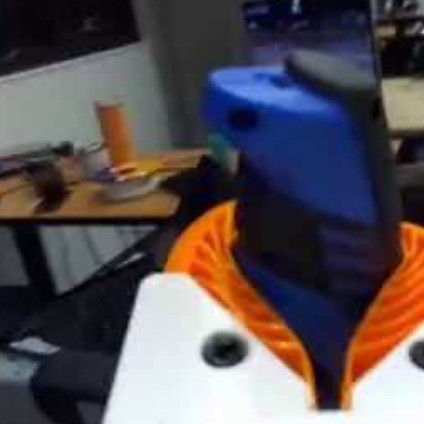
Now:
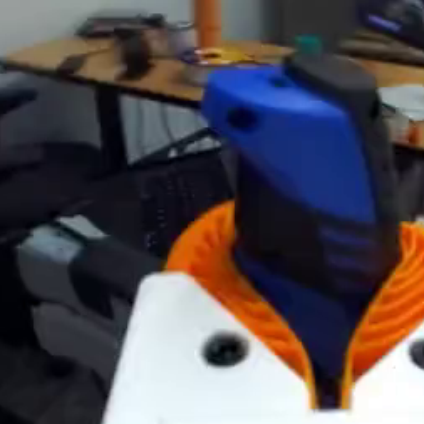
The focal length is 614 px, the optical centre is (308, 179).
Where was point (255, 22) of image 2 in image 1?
[162, 134]
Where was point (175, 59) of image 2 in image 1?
[91, 181]
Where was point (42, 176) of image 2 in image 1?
out of view
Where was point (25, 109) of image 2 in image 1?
out of view
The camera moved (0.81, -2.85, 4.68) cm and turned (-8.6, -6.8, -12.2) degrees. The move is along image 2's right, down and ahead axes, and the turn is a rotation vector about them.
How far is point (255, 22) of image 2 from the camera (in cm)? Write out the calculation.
In image 1: (162, 134)
Lens distortion: small
With the camera's turn undone = (162, 134) rotated by (8.6, 6.8, 12.2) degrees = (257, 19)
Disparity in y = 19 - 22 = -3 px, too small to triangulate
Estimated depth ≈ 351.5 cm
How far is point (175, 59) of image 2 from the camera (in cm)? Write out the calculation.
In image 1: (91, 181)
Lens distortion: small
With the camera's turn undone = (91, 181) rotated by (8.6, 6.8, 12.2) degrees = (181, 53)
Disparity in x = 181 - 175 = 6 px, too small to triangulate
Estimated depth ≈ 204.1 cm
